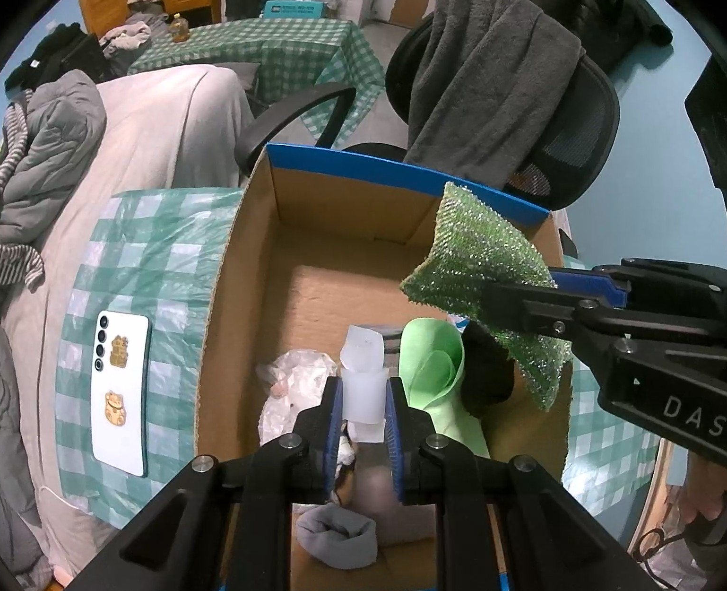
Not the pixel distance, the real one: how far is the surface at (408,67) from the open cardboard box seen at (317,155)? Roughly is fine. 44 cm.
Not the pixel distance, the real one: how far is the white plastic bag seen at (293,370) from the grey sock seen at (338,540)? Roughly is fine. 13 cm.
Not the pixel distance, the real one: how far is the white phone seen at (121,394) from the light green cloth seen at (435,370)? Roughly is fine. 28 cm.
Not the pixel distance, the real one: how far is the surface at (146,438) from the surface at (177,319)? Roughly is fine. 12 cm.
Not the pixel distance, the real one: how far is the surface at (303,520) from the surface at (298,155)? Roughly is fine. 27 cm.
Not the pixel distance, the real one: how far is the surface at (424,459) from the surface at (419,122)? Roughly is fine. 60 cm.
